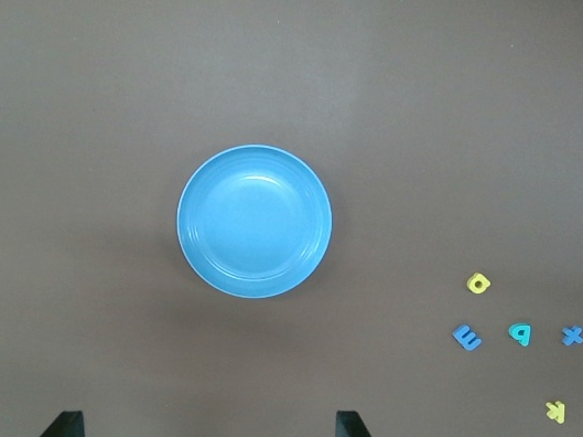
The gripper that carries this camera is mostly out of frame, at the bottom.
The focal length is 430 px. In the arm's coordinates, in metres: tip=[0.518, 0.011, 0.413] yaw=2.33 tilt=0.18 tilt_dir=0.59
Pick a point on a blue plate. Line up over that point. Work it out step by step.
Blue plate: at (256, 221)
Where the gripper would land: (239, 222)
Offset right in the image ≈ 0.023 m
Offset up in the image ≈ 0.001 m
Image right, in the arm's axes = (cos(yaw), sin(yaw)) = (cos(2.33), sin(2.33)) = (-0.688, 0.725)
Image up, in the arm's axes = (-sin(yaw), cos(yaw)) = (-0.725, -0.688)
Move = offset right × image right + offset up × image up = 0.023 × (-0.688, 0.725) + 0.001 × (-0.725, -0.688) = (-0.017, 0.016) m
Target = tip + move = (0.518, 0.011) + (-0.017, 0.016) = (0.501, 0.027) m
Distance to move = √((-0.017)² + 0.016²) = 0.023 m
Lined up to begin with (within 0.02 m)? 0.023 ≥ 0.02, so no
